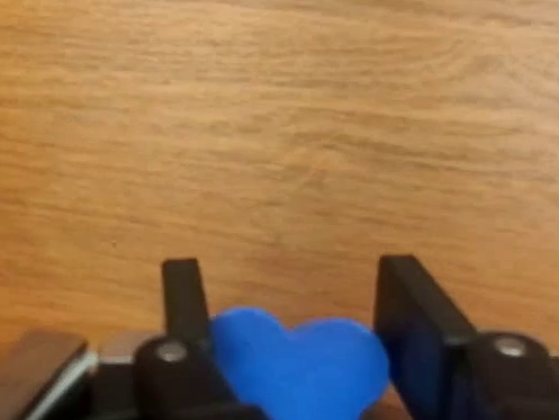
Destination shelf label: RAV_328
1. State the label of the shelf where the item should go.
RAV_328
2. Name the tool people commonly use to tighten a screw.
A screwdriver
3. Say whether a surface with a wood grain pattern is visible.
Yes, it is
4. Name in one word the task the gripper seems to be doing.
Grasping
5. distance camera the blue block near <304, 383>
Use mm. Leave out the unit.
149
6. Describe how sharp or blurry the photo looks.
Somewhat soft and blurry
